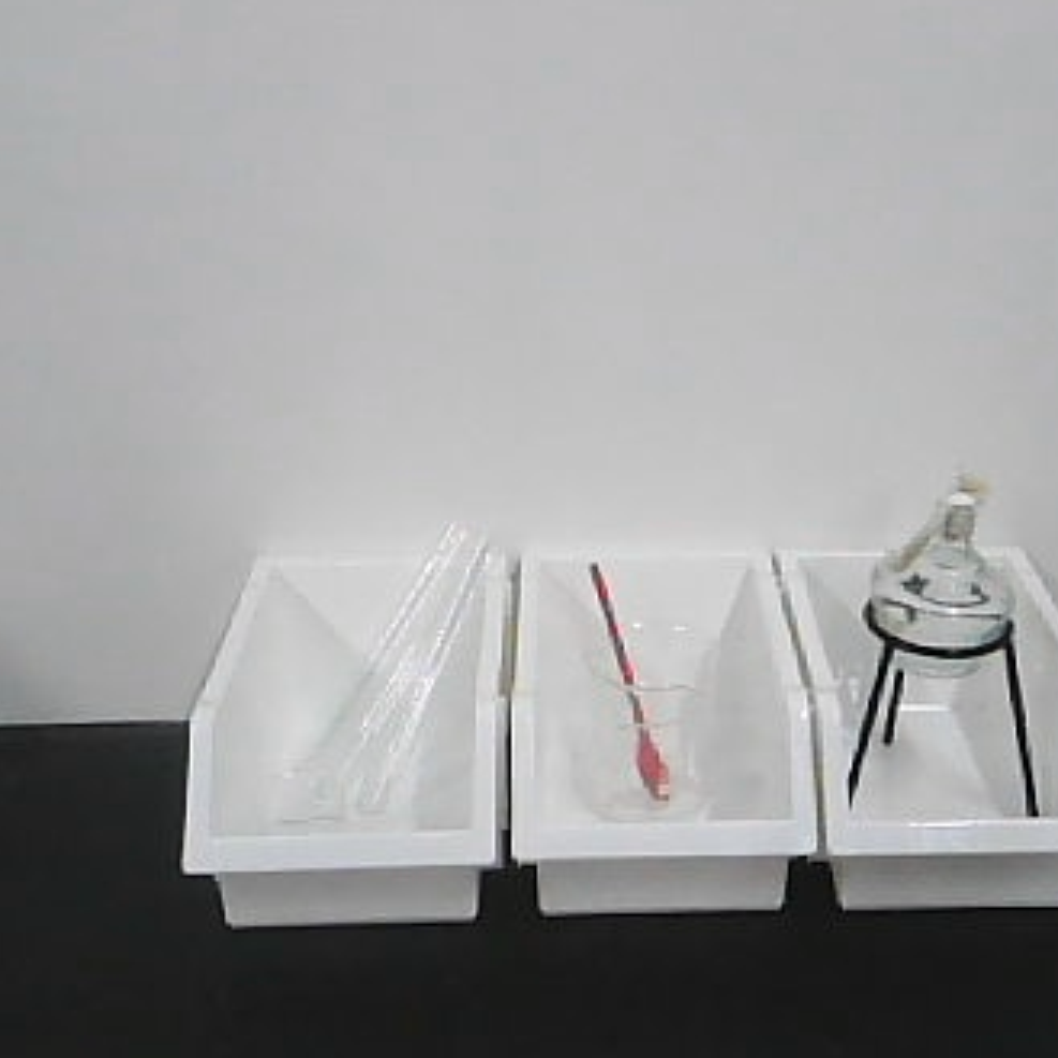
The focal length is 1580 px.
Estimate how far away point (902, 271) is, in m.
0.92
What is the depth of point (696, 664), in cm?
98.0
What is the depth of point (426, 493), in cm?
96.0
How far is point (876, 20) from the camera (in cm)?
86.0
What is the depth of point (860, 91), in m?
0.87
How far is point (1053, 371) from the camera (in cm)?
94.5
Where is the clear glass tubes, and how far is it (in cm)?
(410, 673), 96.6 cm
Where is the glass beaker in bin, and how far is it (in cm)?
(644, 734), 92.3 cm
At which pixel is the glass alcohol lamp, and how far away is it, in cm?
(930, 625), 86.1 cm
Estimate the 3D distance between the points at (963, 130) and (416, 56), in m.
0.30
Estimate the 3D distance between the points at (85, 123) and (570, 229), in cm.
27.3
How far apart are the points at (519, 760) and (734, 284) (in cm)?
30.7
